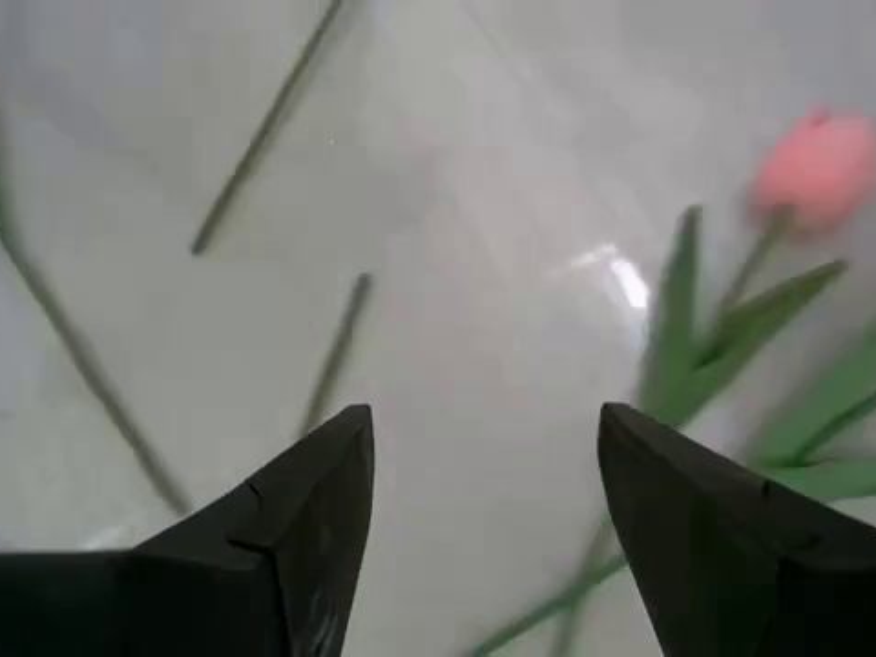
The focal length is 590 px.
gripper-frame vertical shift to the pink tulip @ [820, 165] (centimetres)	up by 3.9
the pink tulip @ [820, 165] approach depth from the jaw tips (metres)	0.119
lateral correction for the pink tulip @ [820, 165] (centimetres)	right by 12.6
